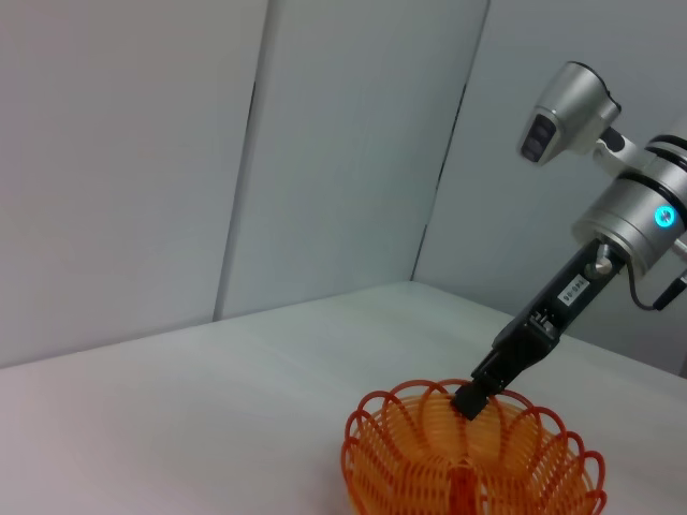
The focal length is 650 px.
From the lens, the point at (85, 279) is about 467 millimetres away.
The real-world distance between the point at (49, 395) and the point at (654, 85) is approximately 733 millimetres.
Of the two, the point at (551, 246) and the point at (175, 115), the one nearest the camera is the point at (175, 115).
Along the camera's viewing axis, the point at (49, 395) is 422 millimetres out.
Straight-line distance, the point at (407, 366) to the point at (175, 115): 305 millimetres.
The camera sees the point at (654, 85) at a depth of 788 millimetres.
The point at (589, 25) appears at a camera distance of 812 millimetres.
